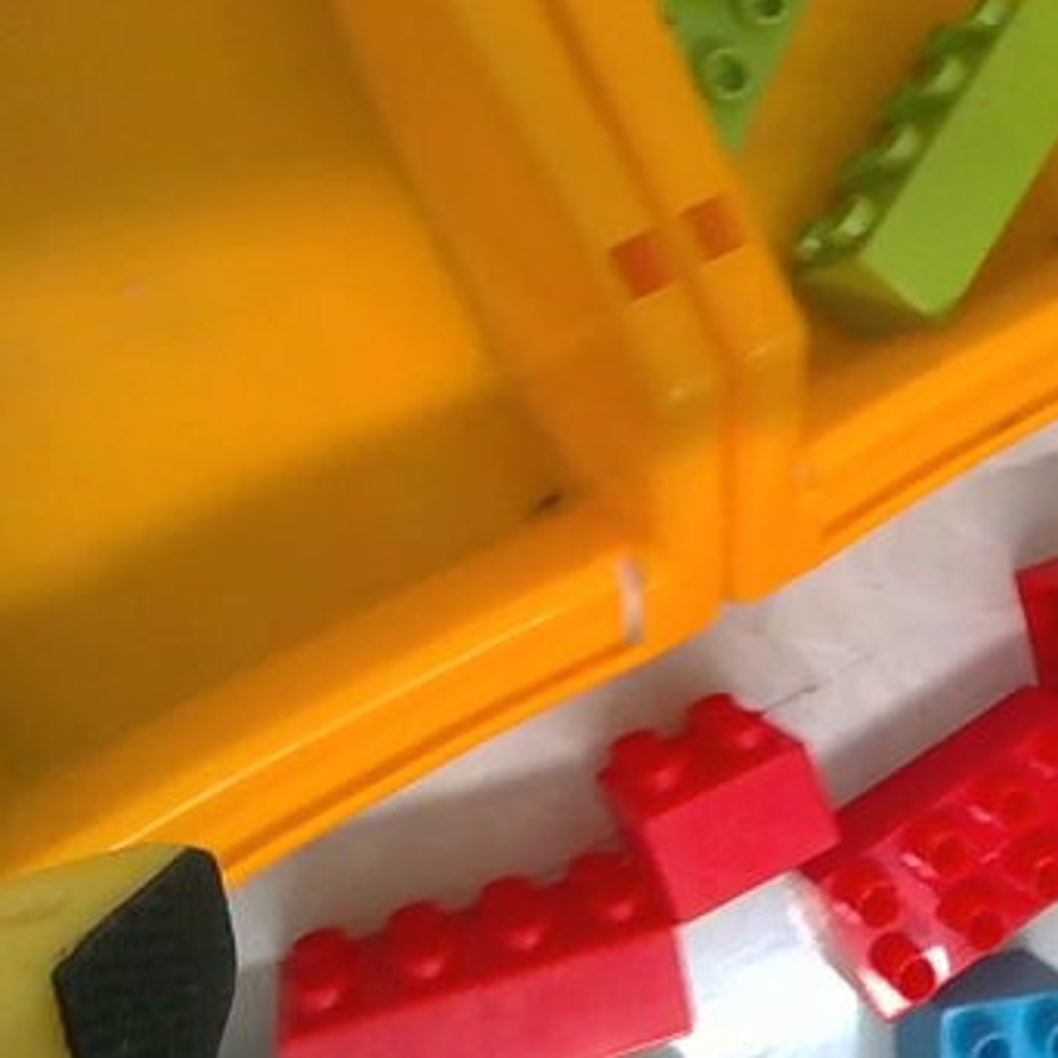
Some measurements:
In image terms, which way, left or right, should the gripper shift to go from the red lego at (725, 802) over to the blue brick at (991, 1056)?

Right.

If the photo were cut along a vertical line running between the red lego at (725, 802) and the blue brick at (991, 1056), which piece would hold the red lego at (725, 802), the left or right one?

Left.

